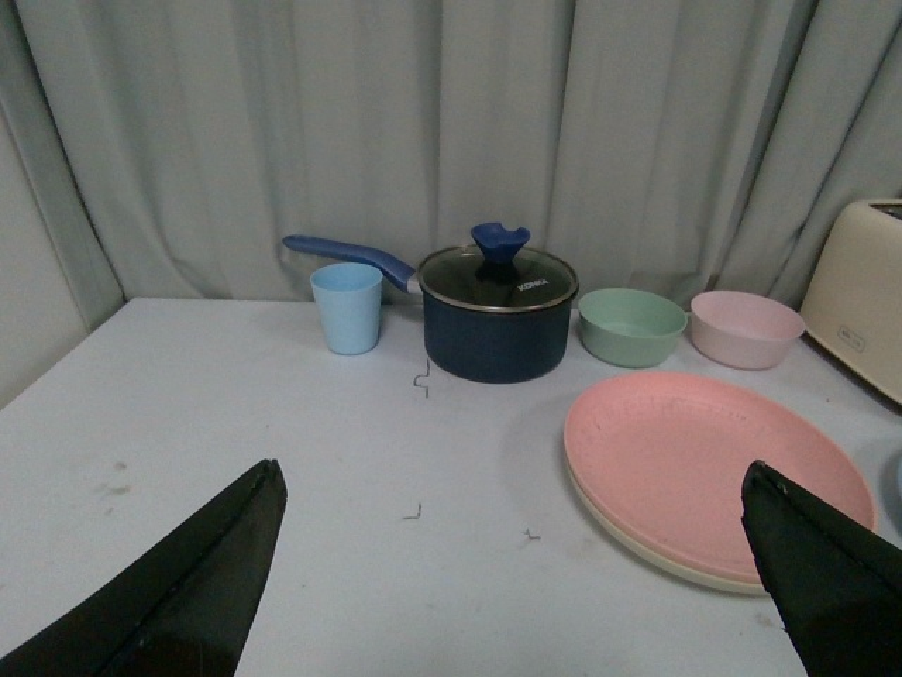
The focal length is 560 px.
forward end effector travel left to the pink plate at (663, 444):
306 millimeters.
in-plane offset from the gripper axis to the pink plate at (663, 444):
Right by 178 millimeters; down by 252 millimeters.
